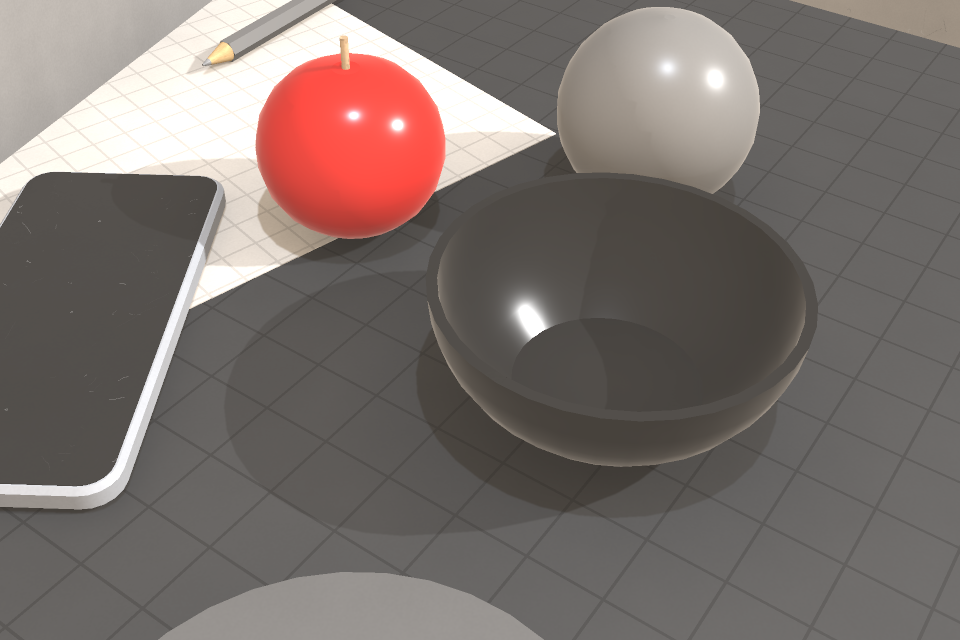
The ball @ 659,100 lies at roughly thirty-three centimetres from the camera.
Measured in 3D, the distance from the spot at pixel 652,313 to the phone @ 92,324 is sixteen centimetres.
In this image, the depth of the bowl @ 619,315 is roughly thirty-three centimetres.
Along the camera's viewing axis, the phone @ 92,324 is thirty-two centimetres out.
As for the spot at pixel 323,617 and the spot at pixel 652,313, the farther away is the spot at pixel 652,313.
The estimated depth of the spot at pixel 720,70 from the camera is thirty-four centimetres.
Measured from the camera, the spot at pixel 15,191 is thirty-eight centimetres away.
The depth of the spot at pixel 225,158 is forty centimetres.
